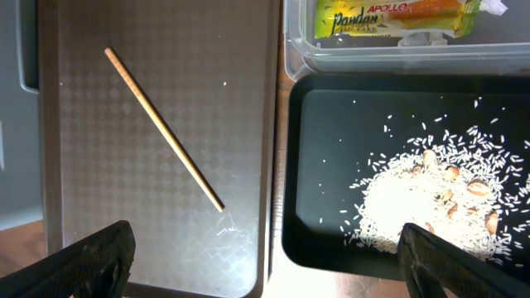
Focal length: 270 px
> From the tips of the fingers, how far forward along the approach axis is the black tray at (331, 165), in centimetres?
18.1 centimetres
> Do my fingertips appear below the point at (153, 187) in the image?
yes
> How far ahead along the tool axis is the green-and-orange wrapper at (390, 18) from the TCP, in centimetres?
19.7 centimetres
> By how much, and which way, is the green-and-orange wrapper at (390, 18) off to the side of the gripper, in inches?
4.5 inches to the right
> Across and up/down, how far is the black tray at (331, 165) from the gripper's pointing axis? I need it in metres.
0.072 metres to the right and 0.065 metres down
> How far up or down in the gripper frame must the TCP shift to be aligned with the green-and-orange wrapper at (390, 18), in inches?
3.1 inches up
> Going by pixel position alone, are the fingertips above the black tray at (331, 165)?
no
